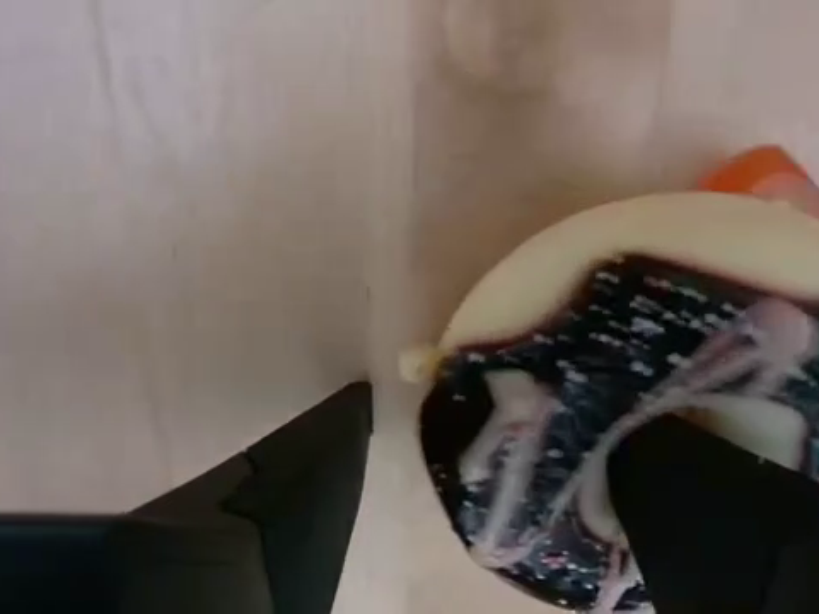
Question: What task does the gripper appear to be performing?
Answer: Apparently reaching for or grasping a round object

Question: Give me the side offset to the point near 681,341, measured from the fingertips. (in inches)
Answer: 1.1 inches to the right

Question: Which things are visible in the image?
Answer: Dark gripper fingers, a round cream-and-dark object, an orange object, a pale wooden surface

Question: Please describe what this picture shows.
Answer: Two dark gripper fingers are positioned over a pale wooden surface, with one of them over a round cream-coloured object that has glossy dark and pinkish markings, and a small orange object lies nearby.

